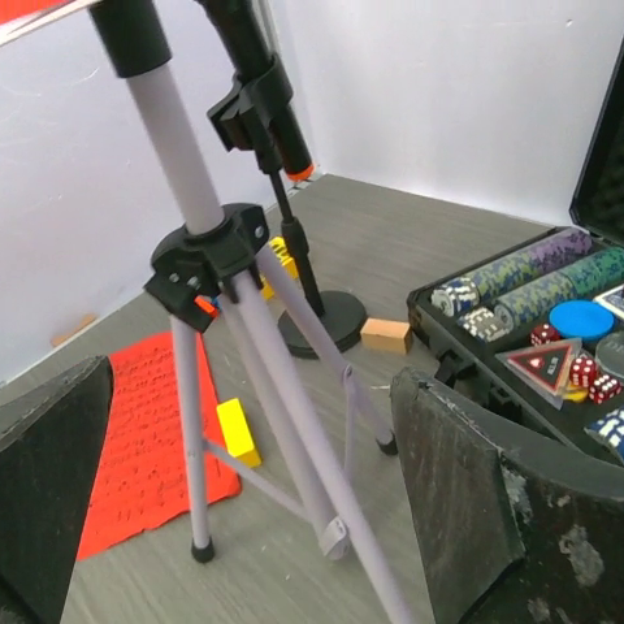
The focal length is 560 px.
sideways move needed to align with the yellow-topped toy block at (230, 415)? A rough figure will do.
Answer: 27 mm left
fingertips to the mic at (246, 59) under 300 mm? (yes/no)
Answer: no
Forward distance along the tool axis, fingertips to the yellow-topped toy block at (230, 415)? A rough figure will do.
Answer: 205 mm
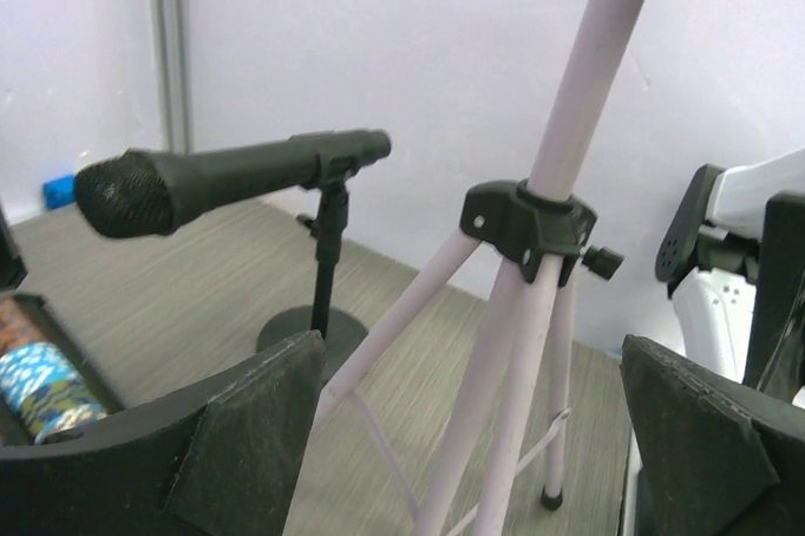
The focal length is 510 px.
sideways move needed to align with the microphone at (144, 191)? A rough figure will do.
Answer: 173 mm left
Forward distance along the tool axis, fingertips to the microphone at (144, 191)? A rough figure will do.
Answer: 128 mm
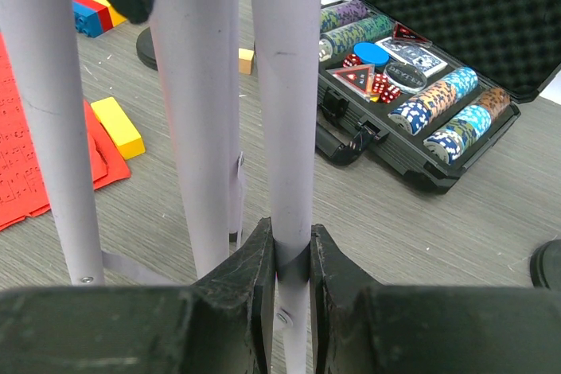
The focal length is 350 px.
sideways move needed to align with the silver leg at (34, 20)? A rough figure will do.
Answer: 56 mm left
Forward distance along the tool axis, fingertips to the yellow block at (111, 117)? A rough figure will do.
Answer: 220 mm
